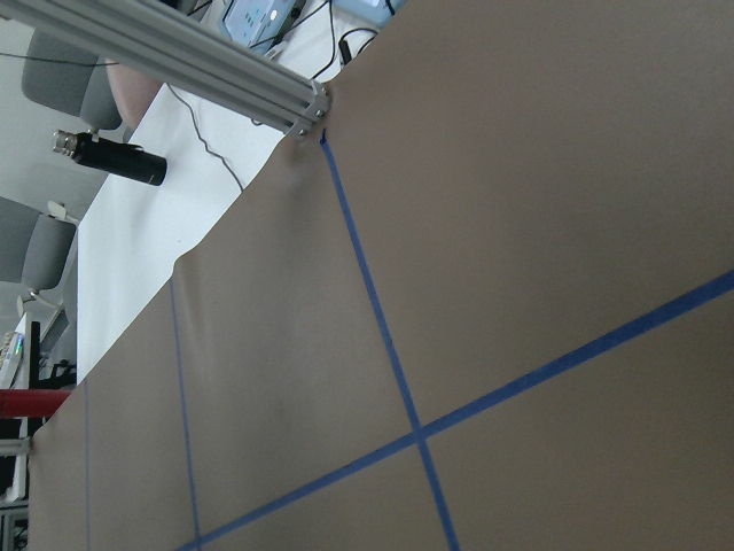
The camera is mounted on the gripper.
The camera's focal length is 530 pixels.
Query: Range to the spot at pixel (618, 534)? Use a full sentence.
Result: From the lens, the spot at pixel (618, 534) is about 0.320 metres away.
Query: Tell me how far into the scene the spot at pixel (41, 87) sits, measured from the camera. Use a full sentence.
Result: From the look of it, the spot at pixel (41, 87) is 2.326 metres from the camera.
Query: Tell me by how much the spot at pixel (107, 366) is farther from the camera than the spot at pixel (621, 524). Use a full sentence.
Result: The spot at pixel (107, 366) sits deeper in the scene than the spot at pixel (621, 524), by 0.683 metres.
